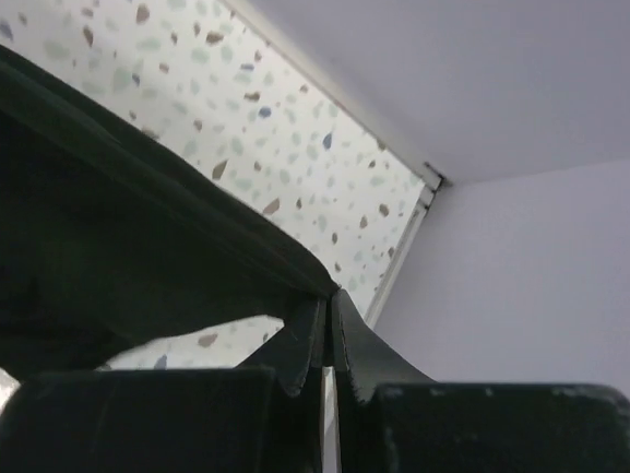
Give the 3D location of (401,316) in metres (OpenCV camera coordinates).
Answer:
(0.123, 0.113, 0.604)

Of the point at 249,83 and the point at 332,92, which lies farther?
the point at 332,92

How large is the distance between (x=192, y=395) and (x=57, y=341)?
1.376ft

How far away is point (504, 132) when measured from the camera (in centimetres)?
51.6

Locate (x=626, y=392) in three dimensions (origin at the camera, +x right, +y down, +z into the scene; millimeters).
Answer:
(264, 132, 346)

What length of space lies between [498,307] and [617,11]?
307 millimetres

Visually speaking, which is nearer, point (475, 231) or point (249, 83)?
point (249, 83)

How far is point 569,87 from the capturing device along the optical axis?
41.5cm

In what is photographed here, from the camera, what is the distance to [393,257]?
0.620 meters

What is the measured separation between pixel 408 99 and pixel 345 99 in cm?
8.3

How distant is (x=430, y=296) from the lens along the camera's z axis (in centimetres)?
58.1

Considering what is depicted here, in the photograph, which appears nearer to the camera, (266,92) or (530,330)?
(530,330)

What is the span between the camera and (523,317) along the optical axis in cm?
45.8

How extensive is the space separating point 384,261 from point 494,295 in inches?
6.05

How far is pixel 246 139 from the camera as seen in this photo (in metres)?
0.501

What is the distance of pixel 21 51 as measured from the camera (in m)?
0.400

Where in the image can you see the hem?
(139, 163)

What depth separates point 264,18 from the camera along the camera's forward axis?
1.680 ft
